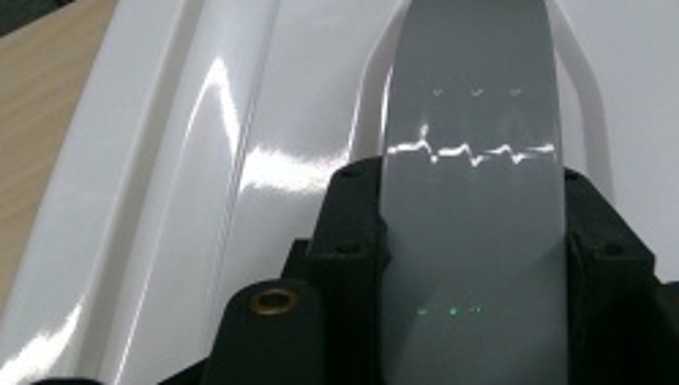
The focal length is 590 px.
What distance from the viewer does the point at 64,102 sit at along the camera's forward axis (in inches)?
13.21

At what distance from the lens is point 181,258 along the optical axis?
0.106 meters

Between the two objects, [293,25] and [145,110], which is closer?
[145,110]

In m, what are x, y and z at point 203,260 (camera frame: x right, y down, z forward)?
(-0.023, 0.012, 0.106)

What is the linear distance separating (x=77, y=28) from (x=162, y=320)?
1.011 ft

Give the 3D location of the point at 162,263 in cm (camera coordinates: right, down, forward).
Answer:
(-3.0, 1.2, 10.6)

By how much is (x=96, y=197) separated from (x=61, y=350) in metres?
0.024

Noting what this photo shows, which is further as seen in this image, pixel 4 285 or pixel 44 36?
pixel 44 36

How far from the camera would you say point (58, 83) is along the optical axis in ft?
1.123

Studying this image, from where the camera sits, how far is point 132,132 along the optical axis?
0.355 feet

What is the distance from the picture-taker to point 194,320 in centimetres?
10.2

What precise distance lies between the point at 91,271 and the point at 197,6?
67 mm

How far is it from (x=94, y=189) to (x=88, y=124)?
0.043ft

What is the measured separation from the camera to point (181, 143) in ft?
0.387

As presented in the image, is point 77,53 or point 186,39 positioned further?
point 77,53

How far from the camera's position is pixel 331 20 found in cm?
13.9

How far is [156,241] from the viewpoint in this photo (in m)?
0.107

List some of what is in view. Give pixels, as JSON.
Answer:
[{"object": "grey handle", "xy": [481, 222]}]
